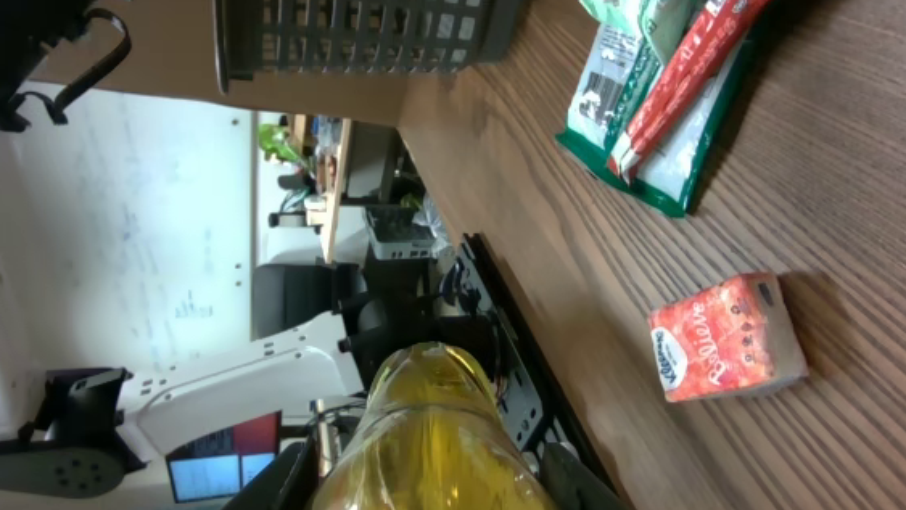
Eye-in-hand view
1. How broad is the small red carton?
A. 111 millimeters
B. 72 millimeters
C. 47 millimeters
B
2. what depth is the small red carton at
A. 261 millimeters
B. 413 millimeters
A
